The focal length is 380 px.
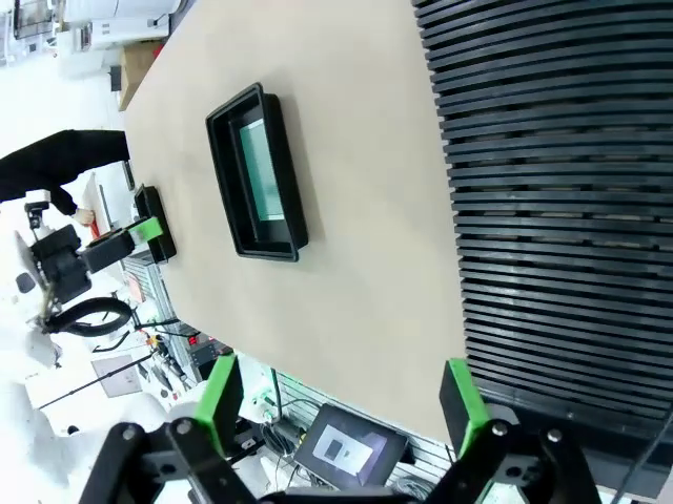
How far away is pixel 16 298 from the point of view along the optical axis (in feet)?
1.07

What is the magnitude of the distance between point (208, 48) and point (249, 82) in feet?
0.40

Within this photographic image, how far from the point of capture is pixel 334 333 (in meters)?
0.43

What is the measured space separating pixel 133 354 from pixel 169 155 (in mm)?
2439

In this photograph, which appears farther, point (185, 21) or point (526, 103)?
point (185, 21)

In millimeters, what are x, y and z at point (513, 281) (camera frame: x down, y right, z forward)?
(14, 115, 225)

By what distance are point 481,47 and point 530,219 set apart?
0.11 m

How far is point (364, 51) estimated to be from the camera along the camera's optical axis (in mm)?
273

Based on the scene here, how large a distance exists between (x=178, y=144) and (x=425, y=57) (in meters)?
0.52

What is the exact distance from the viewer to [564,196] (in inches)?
7.17

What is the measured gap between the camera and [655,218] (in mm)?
146

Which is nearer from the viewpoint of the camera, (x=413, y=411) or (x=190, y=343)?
(x=413, y=411)

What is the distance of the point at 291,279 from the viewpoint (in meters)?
0.47

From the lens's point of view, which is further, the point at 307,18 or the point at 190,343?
the point at 190,343

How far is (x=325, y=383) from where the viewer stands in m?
0.49

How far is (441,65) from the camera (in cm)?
21.1

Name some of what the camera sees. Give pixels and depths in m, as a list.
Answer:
- long black ribbed rack [557,189]: 0.187 m

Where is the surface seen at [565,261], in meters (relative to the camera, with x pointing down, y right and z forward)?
(0.001, 0.135, 0.193)
